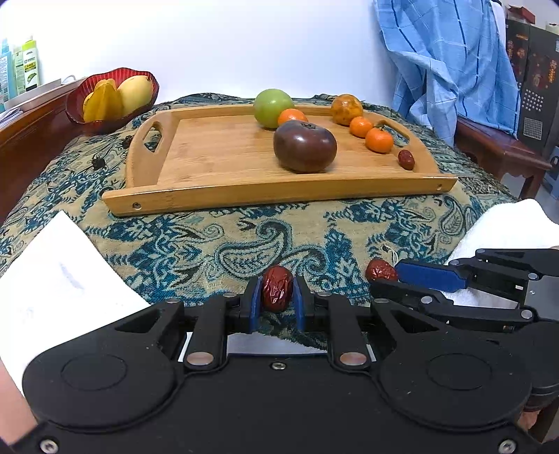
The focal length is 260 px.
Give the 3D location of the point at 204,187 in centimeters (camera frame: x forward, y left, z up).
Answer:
(20.8, 6.1, 2.7)

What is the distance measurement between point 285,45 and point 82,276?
762mm

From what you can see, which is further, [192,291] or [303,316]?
[192,291]

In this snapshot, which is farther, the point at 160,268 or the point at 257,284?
the point at 160,268

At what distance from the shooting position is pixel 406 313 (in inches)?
3.31

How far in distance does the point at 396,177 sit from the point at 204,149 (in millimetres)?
222

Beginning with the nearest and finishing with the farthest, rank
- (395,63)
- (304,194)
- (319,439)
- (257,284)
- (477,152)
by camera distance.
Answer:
1. (319,439)
2. (257,284)
3. (304,194)
4. (477,152)
5. (395,63)

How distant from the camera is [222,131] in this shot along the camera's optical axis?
35.3cm

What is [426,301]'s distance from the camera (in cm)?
13.1

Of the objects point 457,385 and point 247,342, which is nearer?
point 457,385

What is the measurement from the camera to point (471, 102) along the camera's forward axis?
2.309 ft

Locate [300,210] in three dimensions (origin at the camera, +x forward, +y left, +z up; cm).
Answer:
(23.9, -2.1, 0.9)

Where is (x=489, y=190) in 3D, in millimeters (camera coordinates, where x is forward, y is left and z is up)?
(327, -352, 49)

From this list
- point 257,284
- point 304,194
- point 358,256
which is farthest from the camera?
point 304,194

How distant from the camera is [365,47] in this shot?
2.251ft

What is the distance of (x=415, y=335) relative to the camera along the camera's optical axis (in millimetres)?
65

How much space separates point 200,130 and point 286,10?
542 millimetres

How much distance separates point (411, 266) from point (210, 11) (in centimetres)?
76.4

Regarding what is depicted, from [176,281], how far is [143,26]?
736mm

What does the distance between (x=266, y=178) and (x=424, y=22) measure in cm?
82.0

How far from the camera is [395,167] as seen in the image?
304mm

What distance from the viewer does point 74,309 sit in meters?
0.127

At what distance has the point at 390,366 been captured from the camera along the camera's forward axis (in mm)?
53
